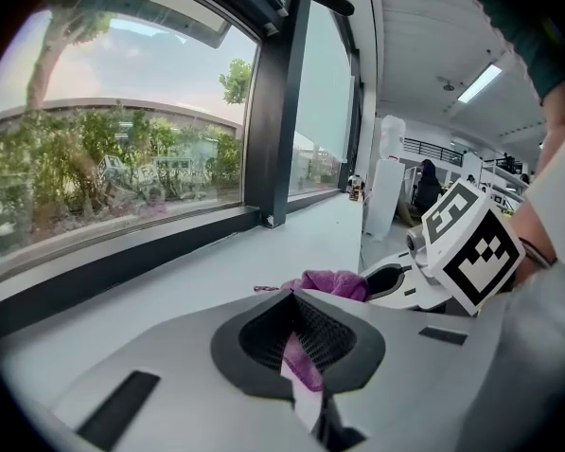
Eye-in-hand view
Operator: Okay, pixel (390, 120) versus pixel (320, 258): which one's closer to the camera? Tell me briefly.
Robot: Looks like pixel (320, 258).
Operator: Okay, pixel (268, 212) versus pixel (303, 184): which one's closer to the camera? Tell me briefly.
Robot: Looks like pixel (268, 212).
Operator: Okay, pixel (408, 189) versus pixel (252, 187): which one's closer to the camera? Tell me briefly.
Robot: Looks like pixel (252, 187).
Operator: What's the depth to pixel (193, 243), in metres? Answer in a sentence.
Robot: That's 0.260 metres.
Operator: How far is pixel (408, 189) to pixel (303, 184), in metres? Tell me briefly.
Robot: About 3.261 metres, straight-line.
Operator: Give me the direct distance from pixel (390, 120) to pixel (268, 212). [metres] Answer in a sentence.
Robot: I get 1.651 metres.
